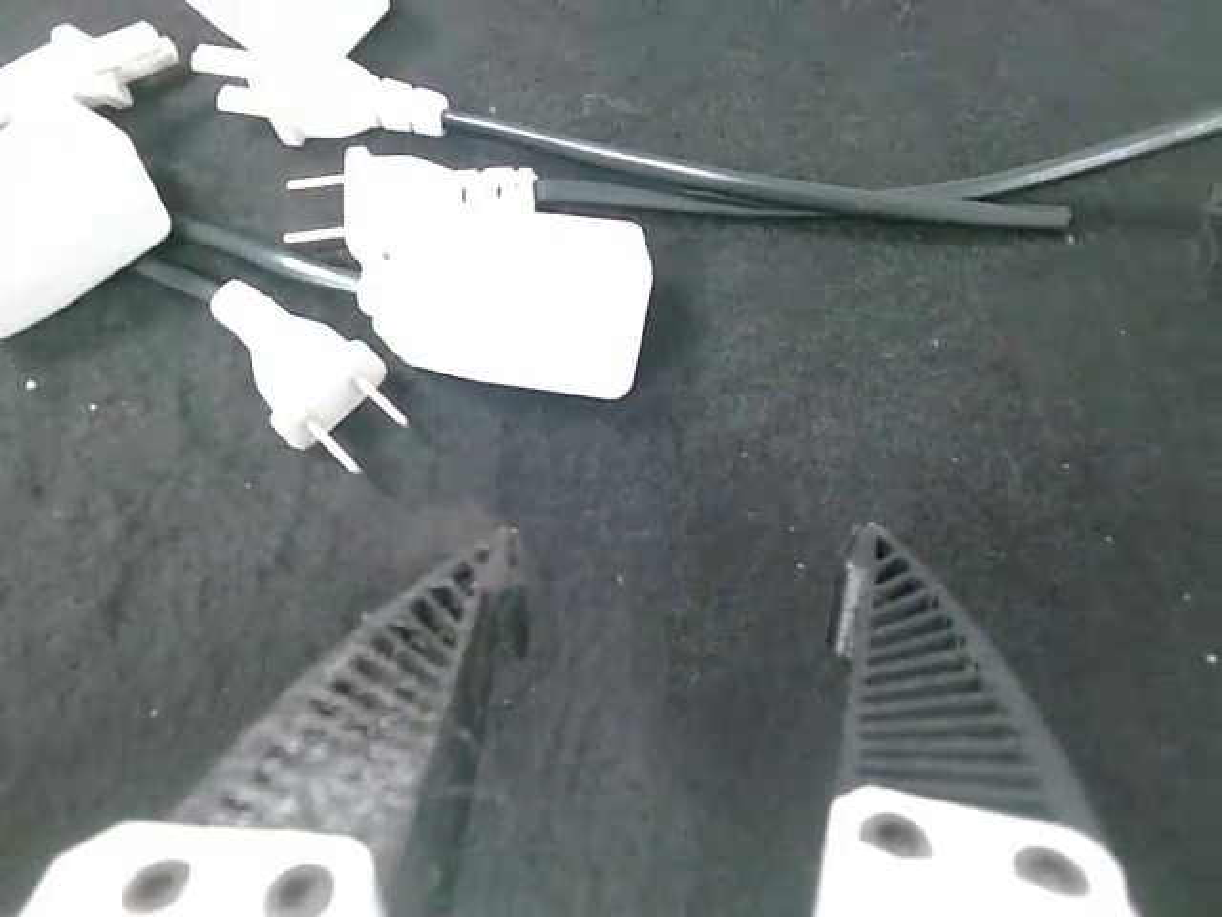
If the robot picked up the loose two-prong plug, would it need to carry it left or right to reach the white adapter? Format: JSON
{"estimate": "right"}
Does the white adapter measure more than 20 mm in width? Format: JSON
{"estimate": true}
